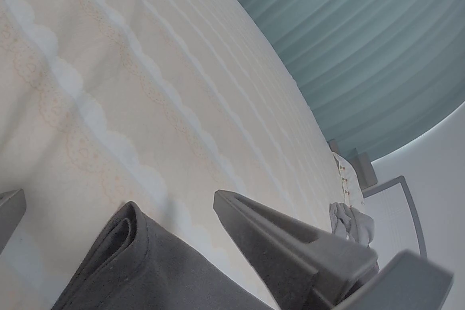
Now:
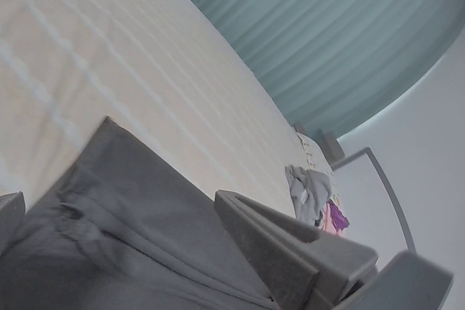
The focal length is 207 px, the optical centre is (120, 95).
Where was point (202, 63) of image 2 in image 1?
[256, 72]
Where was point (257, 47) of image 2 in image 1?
[299, 51]
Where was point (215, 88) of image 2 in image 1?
[272, 107]
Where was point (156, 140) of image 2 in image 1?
[204, 233]
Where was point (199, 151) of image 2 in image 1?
hidden
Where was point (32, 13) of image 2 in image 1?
out of view
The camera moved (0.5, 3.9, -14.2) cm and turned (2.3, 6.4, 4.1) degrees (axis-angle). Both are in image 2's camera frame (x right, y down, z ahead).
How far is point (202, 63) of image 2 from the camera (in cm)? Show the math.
Match in image 1: (256, 72)
Lens distortion: too large to triangulate
Estimated depth ≈ 56.6 cm
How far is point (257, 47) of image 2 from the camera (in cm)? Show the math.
Match in image 1: (299, 51)
Lens distortion: too large to triangulate
Estimated depth ≈ 137.1 cm
